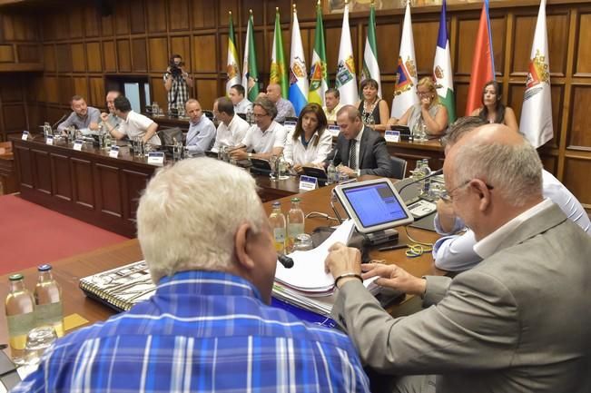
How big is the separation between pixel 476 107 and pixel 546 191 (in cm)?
367

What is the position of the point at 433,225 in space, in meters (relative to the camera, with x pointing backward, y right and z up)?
(-2.09, 0.56, -0.12)

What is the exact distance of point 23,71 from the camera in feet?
34.4

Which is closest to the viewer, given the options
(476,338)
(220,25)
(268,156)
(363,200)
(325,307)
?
(476,338)

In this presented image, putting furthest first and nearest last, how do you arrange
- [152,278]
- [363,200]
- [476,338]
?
[363,200], [476,338], [152,278]

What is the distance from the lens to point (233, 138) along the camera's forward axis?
17.4 ft

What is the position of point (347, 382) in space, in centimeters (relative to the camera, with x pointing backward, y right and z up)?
(-73, 7, -26)

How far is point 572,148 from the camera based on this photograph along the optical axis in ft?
16.3

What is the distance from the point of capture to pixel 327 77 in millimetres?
6594

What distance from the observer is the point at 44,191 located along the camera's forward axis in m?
5.93

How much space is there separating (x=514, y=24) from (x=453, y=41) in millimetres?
666

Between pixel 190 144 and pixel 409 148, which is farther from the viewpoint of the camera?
pixel 190 144

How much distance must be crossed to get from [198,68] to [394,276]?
744 centimetres

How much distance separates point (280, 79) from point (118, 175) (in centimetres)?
303

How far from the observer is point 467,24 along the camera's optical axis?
551cm

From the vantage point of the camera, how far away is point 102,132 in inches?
221

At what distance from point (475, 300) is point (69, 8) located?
10638mm

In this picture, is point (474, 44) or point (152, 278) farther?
point (474, 44)

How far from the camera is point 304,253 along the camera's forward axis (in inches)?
60.2

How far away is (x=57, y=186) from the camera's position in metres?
5.66

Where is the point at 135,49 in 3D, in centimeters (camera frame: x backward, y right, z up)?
(-899, -278, 256)

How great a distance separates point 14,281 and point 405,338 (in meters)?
0.96

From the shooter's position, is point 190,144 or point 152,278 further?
point 190,144
